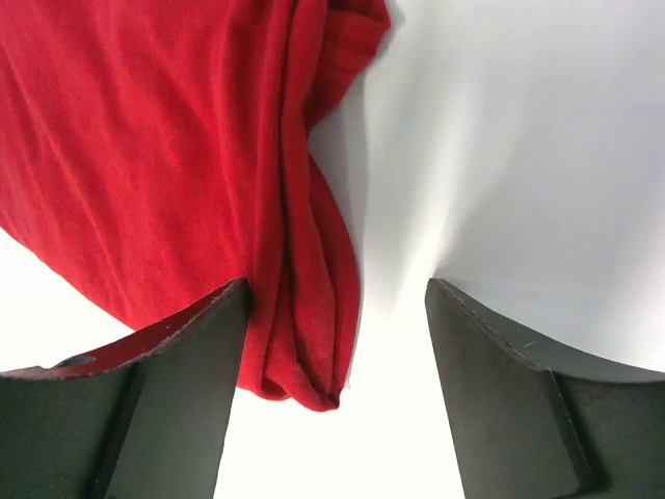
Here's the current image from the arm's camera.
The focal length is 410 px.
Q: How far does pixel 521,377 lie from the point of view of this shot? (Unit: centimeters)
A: 7.5 cm
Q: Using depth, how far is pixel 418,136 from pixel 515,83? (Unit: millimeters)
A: 31 mm
